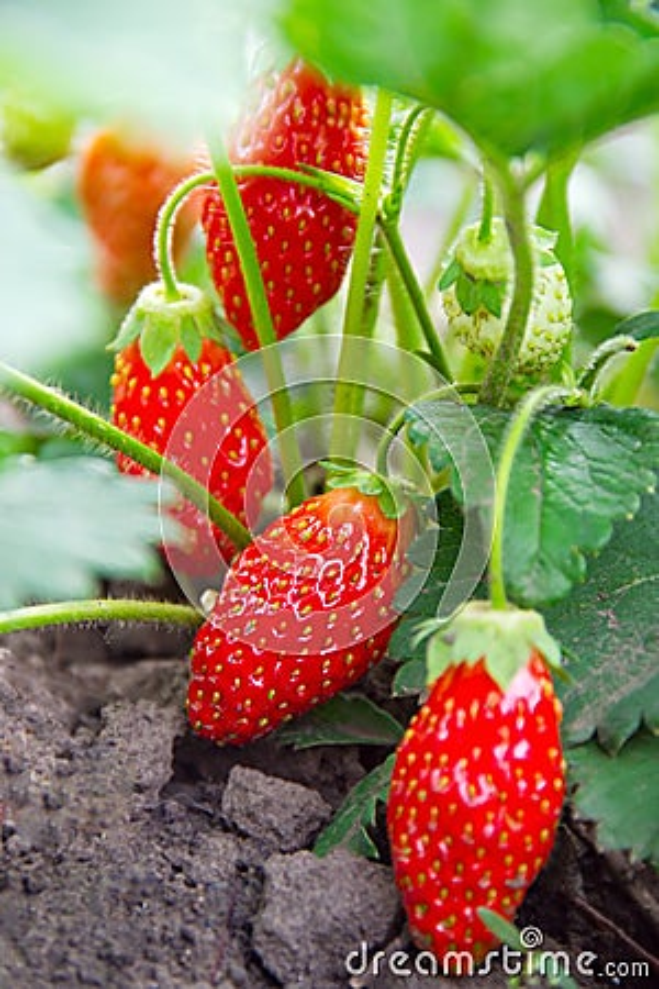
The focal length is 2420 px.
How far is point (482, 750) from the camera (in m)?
0.311
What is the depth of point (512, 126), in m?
0.288
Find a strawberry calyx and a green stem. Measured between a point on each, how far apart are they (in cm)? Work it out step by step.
Strawberry calyx: pixel (493, 642), depth ≈ 31.1 cm
Green stem: pixel (361, 271), depth ≈ 37.6 cm
Offset across the image ≈ 5.6 cm
Depth offset = 37.6 - 31.1 = 6.5 cm
Straight-line distance = sqrt(offset across the image^2 + depth offset^2) = sqrt(5.6^2 + 6.5^2) = 8.6 cm
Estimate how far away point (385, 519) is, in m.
0.361
